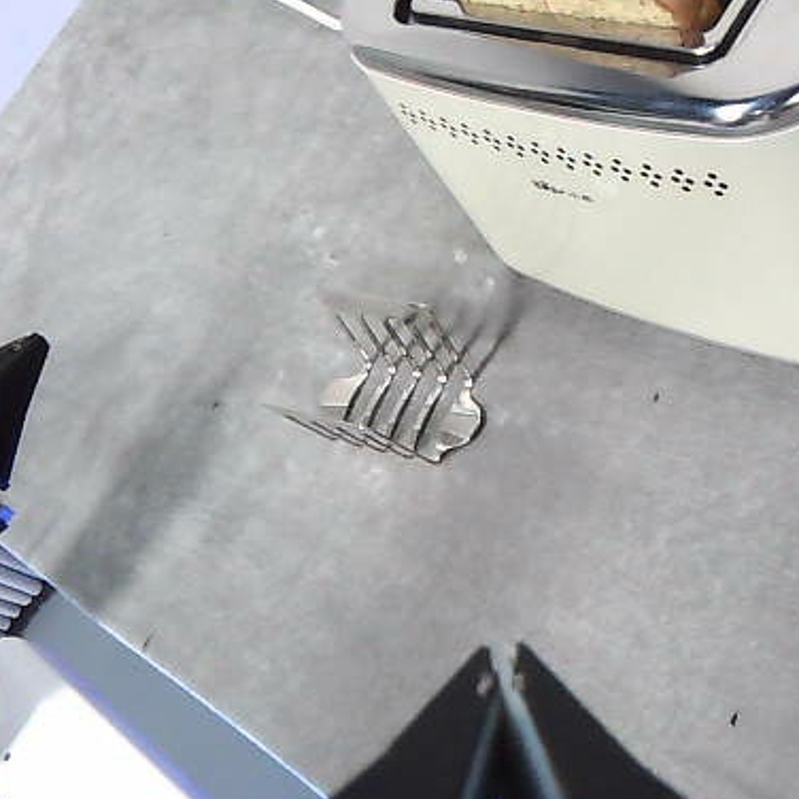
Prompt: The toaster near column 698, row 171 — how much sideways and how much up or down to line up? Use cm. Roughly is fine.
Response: 7 to the right, then 5 up

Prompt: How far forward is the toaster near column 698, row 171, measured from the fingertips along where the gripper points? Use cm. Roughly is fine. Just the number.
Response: 24

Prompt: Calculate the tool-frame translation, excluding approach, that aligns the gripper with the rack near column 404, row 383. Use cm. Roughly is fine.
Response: 6 to the left, then 7 down

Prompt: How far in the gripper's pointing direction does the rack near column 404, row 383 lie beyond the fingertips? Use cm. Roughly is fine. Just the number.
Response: 43

